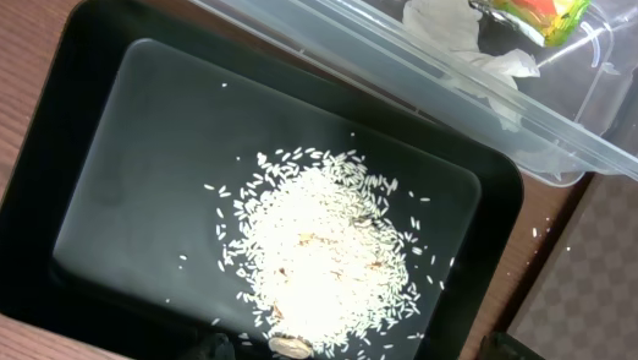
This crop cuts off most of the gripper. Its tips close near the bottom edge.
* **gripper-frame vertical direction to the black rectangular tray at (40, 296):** down
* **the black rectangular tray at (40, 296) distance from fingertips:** 9.4 inches
